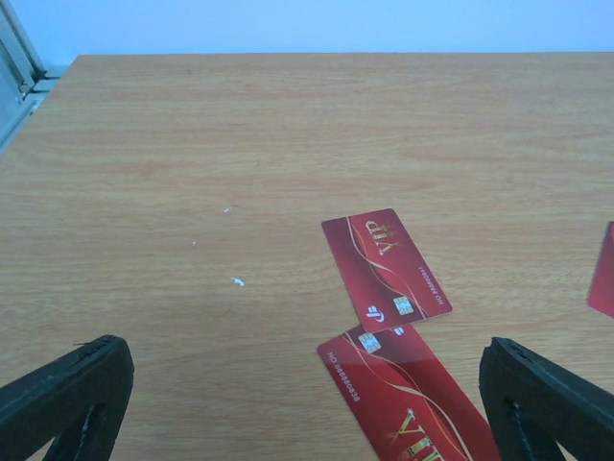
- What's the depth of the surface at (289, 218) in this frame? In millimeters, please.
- 262 millimeters
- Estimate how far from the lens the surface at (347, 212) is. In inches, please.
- 10.5 inches
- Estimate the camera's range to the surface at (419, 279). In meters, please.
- 0.229 meters
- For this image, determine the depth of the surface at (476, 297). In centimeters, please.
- 22.2 centimeters
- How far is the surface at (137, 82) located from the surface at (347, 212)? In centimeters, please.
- 27.4 centimeters
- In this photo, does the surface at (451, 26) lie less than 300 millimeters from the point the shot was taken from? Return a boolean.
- false
